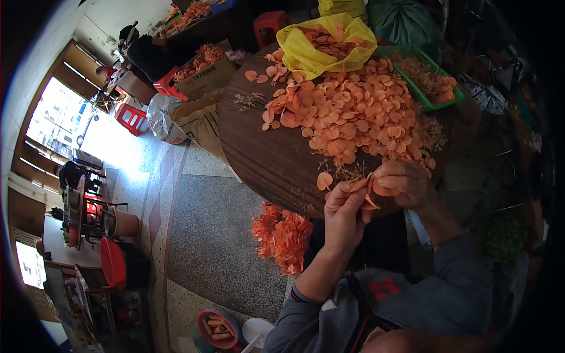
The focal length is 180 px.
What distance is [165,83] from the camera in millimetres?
1397

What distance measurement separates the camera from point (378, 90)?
407 mm

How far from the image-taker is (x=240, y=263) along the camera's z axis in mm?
1119

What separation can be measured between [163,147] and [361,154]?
6.484 ft

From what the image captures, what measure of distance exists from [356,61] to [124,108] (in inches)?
106.35

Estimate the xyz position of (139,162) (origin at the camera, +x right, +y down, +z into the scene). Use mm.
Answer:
(-1774, -186, 1811)

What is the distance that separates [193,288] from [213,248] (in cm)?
43.1

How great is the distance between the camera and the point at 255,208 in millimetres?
1212

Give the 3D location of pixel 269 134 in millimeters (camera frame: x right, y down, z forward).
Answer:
(-24, -129, 533)

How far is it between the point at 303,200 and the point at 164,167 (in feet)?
5.635

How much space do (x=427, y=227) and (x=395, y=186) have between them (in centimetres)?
18.0

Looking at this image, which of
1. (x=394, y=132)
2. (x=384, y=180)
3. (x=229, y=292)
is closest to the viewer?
(x=384, y=180)

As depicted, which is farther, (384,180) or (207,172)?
(207,172)

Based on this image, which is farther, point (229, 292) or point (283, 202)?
point (229, 292)

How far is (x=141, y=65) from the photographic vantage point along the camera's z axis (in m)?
1.239

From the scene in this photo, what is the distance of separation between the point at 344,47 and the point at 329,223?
610mm

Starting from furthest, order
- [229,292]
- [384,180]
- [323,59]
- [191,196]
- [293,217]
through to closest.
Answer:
[191,196], [229,292], [293,217], [323,59], [384,180]

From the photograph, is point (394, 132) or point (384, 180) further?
point (394, 132)

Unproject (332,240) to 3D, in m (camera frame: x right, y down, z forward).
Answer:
(0.081, 0.093, 0.248)

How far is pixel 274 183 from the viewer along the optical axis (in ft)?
1.576

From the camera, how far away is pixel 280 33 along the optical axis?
1.881 ft

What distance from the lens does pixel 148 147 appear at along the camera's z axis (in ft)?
5.917

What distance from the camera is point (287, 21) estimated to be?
1258mm
